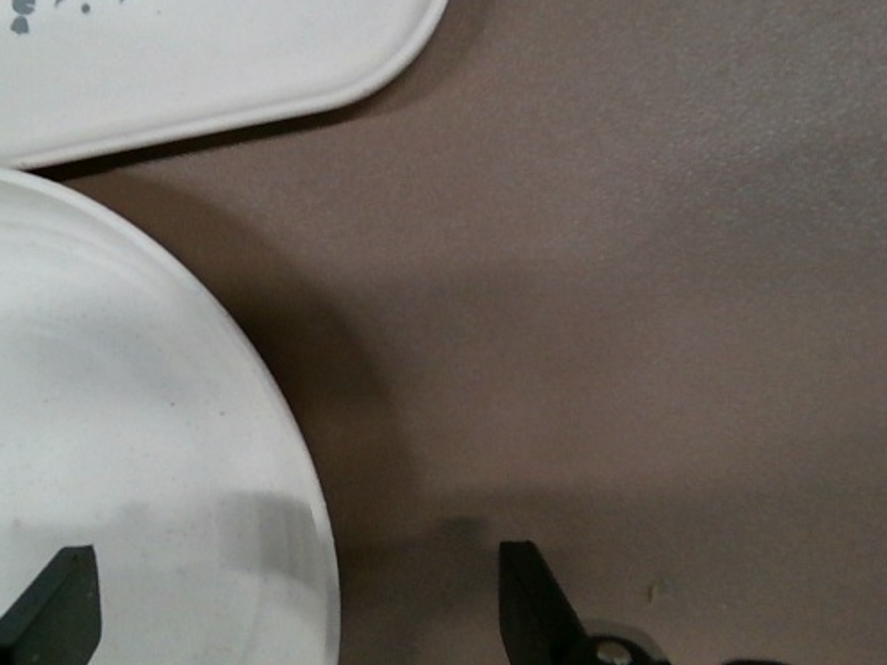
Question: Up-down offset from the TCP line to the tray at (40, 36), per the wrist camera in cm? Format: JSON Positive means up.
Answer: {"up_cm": 12.7}

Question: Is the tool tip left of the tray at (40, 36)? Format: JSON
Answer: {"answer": false}

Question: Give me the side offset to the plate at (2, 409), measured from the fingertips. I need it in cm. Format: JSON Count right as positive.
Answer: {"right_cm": -8.4}

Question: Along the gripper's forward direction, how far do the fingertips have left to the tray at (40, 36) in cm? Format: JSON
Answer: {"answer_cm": 2.7}

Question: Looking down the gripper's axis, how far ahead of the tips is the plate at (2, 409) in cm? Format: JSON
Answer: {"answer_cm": 3.1}

